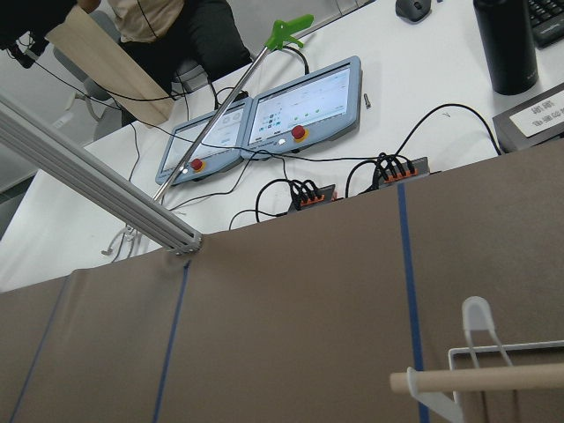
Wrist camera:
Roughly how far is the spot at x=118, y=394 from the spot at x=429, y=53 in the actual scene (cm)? 87.5 cm.
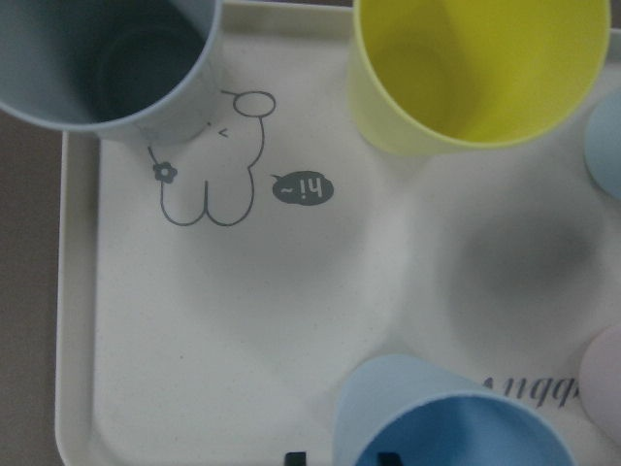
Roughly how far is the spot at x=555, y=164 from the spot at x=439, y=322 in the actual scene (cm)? 9.5 cm.
